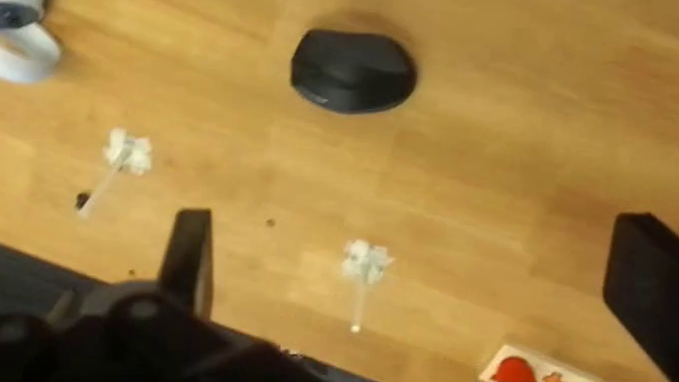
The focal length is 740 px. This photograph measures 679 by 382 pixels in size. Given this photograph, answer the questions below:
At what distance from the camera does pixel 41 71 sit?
59.9cm

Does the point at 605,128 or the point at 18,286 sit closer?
the point at 605,128

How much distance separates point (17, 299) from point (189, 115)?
1.493 meters

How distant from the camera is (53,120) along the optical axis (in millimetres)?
695

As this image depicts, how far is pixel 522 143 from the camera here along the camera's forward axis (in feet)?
2.140

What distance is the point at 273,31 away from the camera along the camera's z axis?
2.050ft

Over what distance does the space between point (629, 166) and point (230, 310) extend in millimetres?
413

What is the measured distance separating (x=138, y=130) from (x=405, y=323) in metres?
0.330

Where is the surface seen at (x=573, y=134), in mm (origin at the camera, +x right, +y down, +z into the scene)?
(195, -48, 643)

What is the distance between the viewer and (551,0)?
0.586 m

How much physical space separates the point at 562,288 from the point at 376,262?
0.571ft

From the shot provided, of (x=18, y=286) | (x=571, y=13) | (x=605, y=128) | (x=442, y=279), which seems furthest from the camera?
(x=18, y=286)

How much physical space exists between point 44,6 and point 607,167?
512 mm

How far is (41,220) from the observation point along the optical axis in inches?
29.99

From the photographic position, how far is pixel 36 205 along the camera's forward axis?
0.753 m

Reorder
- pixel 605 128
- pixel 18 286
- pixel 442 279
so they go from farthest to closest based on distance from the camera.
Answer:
pixel 18 286 > pixel 442 279 > pixel 605 128

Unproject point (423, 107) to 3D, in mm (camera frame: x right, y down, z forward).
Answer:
(71, -73, 645)

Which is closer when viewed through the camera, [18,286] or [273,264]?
[273,264]

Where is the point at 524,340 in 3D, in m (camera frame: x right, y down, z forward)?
(0.180, 0.146, 0.759)

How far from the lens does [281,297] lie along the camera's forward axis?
772mm

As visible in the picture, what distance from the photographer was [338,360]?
31.69 inches

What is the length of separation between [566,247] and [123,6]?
45.4 centimetres
